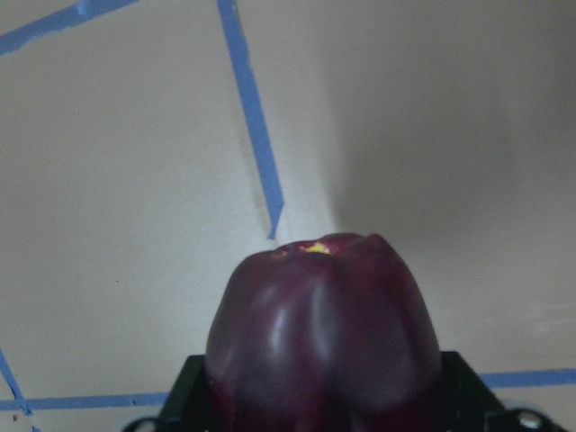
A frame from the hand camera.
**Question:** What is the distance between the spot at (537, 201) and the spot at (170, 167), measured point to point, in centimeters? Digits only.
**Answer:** 18.5

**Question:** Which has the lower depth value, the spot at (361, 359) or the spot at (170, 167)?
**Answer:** spot at (361, 359)

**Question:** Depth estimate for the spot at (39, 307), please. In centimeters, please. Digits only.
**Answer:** 28.7

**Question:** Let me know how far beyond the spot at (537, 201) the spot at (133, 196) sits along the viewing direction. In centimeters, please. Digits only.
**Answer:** 5.1

